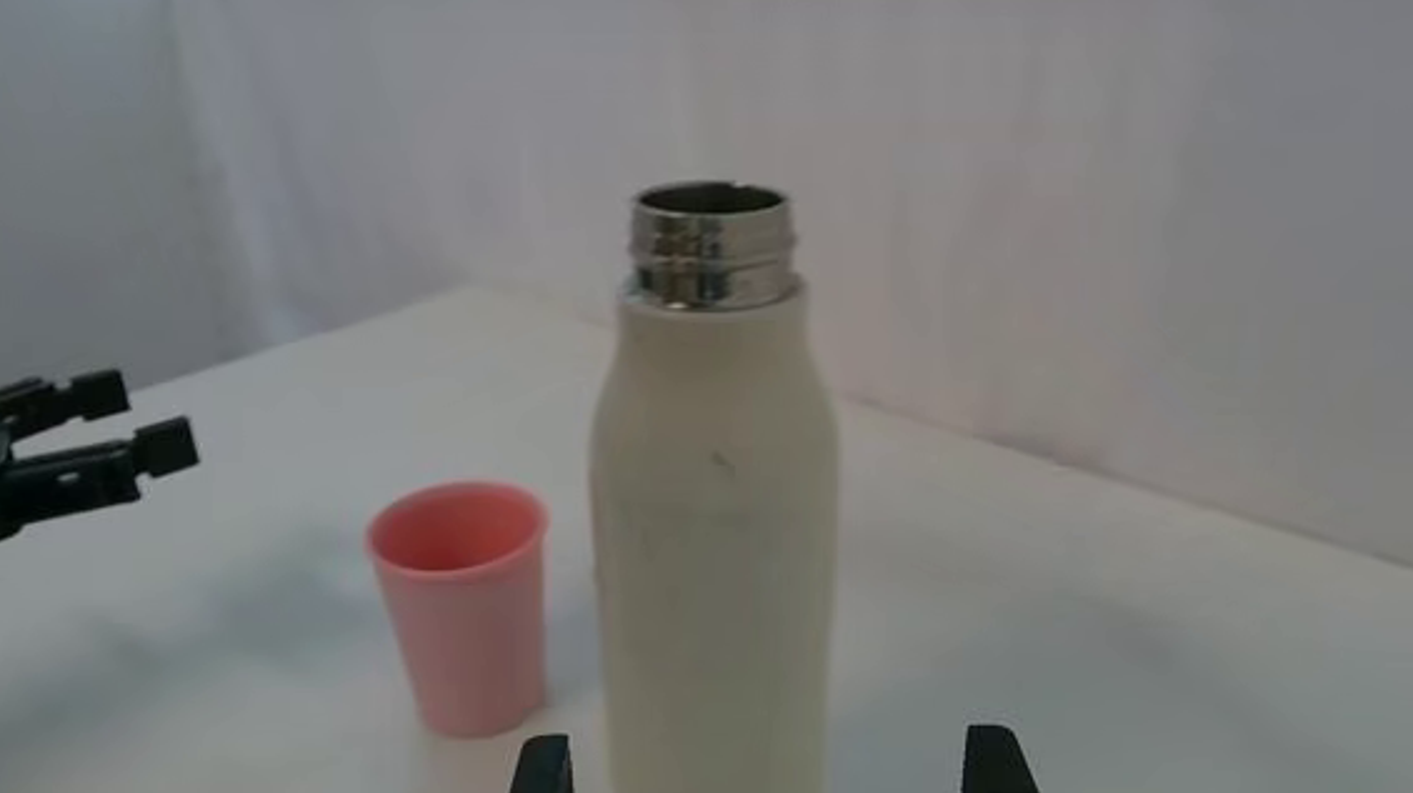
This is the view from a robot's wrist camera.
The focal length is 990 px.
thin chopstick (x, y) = No thin chopstick in view
